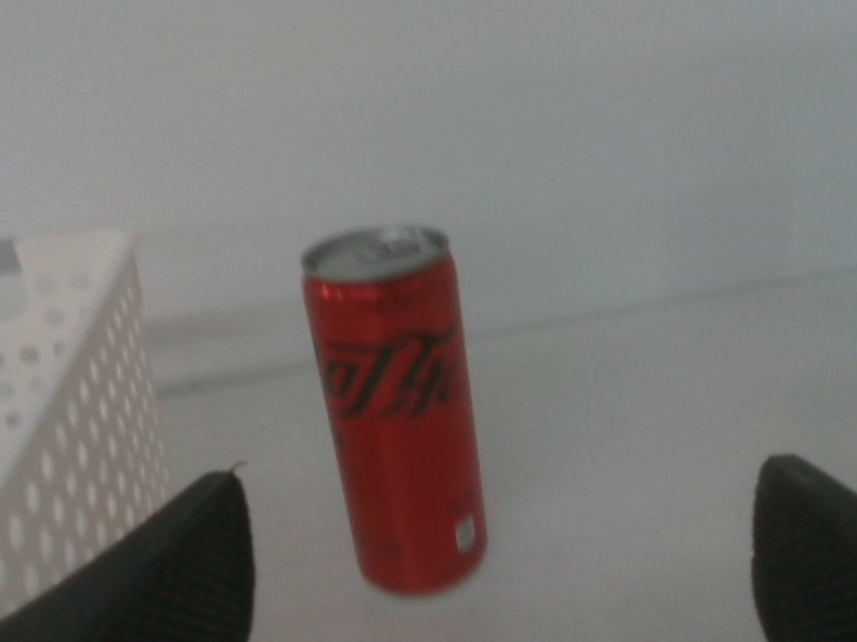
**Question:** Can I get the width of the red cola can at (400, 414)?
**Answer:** Best guess: 0.05 m.

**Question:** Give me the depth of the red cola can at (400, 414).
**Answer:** Roughly 0.30 m.

